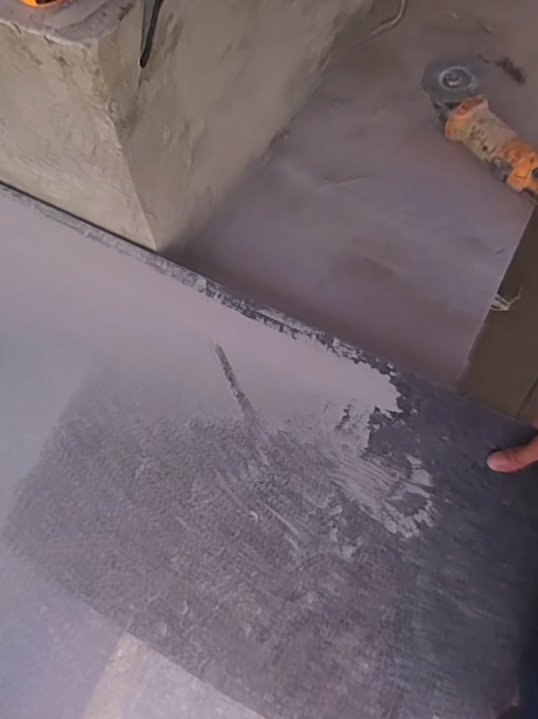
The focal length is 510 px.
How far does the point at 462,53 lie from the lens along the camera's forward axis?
1119mm

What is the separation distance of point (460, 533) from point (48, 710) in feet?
1.699

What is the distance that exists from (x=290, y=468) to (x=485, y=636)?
0.278 metres

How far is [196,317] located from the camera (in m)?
0.716

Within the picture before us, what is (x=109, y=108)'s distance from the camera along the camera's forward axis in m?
0.550

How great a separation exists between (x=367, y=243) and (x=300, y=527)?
19.59 inches

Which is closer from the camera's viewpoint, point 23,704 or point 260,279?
point 23,704

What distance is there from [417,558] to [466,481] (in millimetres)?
109

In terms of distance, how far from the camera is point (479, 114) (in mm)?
904

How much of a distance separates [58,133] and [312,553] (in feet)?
1.991

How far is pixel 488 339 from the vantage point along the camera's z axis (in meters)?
1.736

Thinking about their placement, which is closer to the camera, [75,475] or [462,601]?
[462,601]

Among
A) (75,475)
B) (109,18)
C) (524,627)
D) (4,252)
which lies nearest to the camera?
(109,18)

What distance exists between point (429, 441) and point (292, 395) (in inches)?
7.12

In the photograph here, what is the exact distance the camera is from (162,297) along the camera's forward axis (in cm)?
72.9

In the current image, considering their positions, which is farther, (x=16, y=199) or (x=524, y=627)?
(x=16, y=199)

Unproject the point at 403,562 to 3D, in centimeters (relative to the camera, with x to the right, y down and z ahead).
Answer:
(15.5, 23.4, 59.3)

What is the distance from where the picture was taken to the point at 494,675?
552 millimetres

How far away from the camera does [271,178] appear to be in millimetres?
927

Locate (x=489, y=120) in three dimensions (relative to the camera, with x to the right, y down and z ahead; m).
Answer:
(0.388, -0.422, 0.901)

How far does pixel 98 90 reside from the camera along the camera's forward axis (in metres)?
0.529

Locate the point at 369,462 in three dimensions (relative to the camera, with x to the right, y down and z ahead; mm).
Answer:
(123, 127, 632)

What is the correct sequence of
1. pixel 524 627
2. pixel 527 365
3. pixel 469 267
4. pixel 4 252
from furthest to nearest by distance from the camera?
pixel 527 365 > pixel 469 267 > pixel 4 252 > pixel 524 627
